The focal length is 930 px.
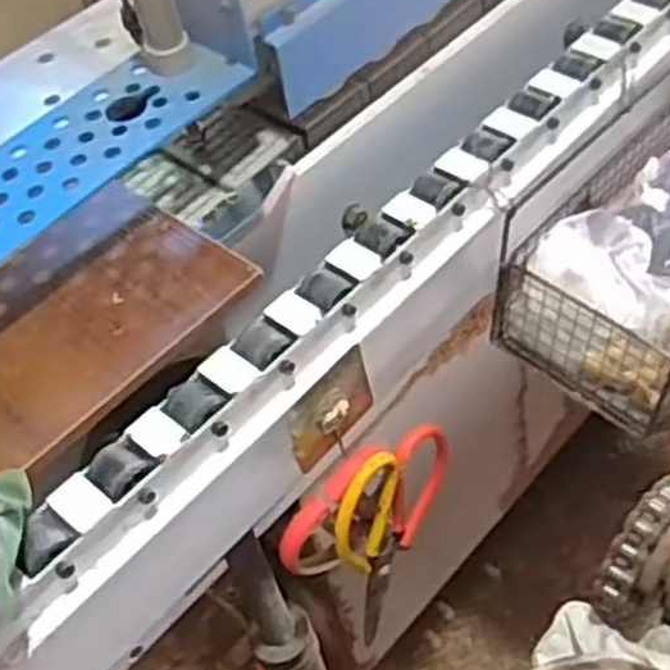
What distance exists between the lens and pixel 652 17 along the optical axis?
659 mm

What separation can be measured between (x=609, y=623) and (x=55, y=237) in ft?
1.581

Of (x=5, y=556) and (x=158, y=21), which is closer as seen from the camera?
(x=5, y=556)

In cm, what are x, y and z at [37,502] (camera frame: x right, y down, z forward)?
(-14.4, 8.2, 46.2)

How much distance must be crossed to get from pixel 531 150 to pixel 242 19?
8.07 inches

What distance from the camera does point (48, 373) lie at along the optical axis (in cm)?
50.2

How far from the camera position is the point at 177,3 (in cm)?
56.2

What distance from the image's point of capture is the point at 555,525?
1424 millimetres

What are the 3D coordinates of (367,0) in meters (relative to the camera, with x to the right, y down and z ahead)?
(0.021, -0.216, 0.604)

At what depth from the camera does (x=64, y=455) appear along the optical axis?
472 millimetres

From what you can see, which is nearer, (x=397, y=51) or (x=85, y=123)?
(x=85, y=123)

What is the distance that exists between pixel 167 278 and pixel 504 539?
100.2 cm

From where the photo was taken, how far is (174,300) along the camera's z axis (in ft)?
1.699

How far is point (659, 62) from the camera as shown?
0.674 meters

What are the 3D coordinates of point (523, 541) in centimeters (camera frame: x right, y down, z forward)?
(28.8, 31.6, 141.1)

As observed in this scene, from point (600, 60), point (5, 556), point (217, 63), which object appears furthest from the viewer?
point (600, 60)

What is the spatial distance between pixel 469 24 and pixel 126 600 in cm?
46.9

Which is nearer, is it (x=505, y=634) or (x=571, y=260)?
(x=571, y=260)

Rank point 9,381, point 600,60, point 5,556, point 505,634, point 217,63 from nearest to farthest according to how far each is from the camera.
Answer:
point 5,556 < point 9,381 < point 217,63 < point 600,60 < point 505,634

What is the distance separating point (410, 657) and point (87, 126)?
988 millimetres

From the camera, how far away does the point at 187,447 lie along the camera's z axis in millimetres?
479

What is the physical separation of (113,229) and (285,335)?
0.138m

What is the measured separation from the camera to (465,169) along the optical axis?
575 millimetres
